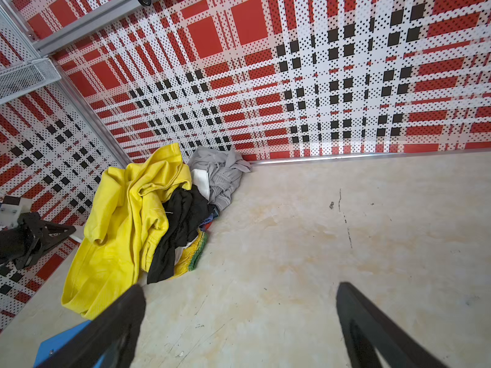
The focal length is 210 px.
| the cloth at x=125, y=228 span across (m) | 0.17 |
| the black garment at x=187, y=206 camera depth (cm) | 46 |
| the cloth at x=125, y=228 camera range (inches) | 18 |
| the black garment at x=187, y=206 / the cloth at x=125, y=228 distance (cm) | 14 |
